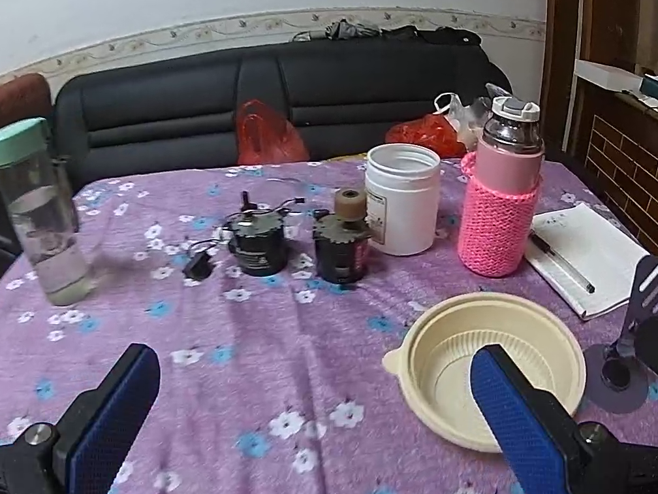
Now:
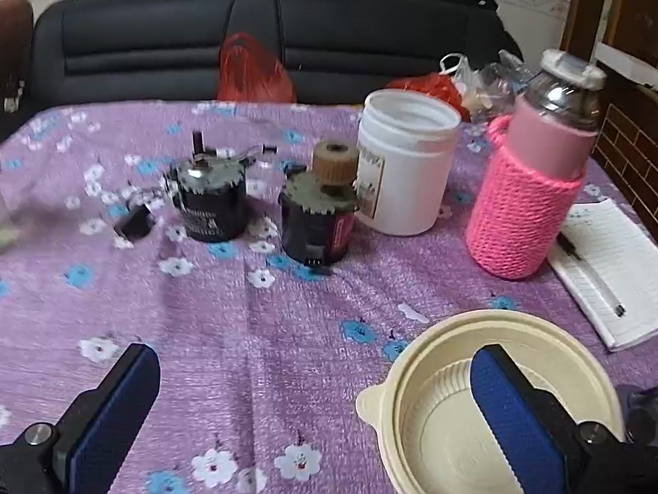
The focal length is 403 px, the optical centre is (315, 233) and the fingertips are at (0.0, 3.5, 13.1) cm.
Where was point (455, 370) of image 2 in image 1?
[456, 342]
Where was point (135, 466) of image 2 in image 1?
[226, 432]
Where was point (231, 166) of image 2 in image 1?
[272, 216]
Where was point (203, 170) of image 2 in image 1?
[251, 221]
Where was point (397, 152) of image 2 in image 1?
[395, 191]
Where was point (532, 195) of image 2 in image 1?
[498, 208]
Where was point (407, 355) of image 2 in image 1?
[414, 329]
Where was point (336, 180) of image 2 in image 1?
[352, 217]
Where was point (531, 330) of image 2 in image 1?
[506, 305]
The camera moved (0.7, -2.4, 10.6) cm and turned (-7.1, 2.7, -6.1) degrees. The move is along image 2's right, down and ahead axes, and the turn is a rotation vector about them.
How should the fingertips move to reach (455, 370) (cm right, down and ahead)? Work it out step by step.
Match in image 1: (456, 342)
Lens distortion: significant, but it mostly cancels in the depth
Corrected for the turn = (456, 342) rotated by (7.1, -2.7, 6.1) degrees = (422, 301)
Shift in y = 301 - 370 = -69 px
Pixels from centre = 301 - 233 = 68 px
Depth = (focal length * move down - pixels from centre * move ahead) / shift = (403 * (-2.4) - 68 * 10.6) / (-69) = (-967.2 - 720.8) / (-69) = -1688 / (-69) = 24.5 cm
Right of the camera ≈ 9.2 cm
Down from the camera ≈ 9.1 cm
From the fingertips = (right, down, depth) - fingertips = (9.2, 9.1, 24.5) - (0.0, 3.5, 13.1) = (9.2, 5.6, 11.4) cm
Between the fingers? no
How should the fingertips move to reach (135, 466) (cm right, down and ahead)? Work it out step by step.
Match in image 1: (226, 432)
Lens distortion: too large to triangulate
Depth ≈ 18.5 cm
Right of the camera ≈ -10.3 cm
Down from the camera ≈ 13.3 cm
From the fingertips = (right, down, depth) - fingertips = (-10.3, 13.3, 18.5) - (0.0, 3.5, 13.1) = (-10.3, 9.8, 5.4) cm
Between the fingers? no
